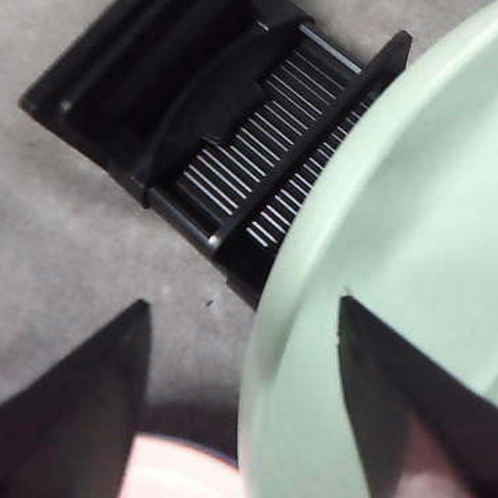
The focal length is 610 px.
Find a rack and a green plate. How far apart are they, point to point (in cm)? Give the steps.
Rack: at (190, 109), depth ≈ 26.7 cm
Green plate: at (473, 255), depth ≈ 17.8 cm
Gap in the image plane ≈ 10.4 cm
Depth gap = 26.7 − 17.8 = 8.9 cm
Total distance = √(gap in the image plane² + depth gap²) = √(10.4² + 8.9²) = 13.7 cm
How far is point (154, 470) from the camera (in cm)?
24.0
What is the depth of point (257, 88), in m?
0.277
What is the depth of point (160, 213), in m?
0.258
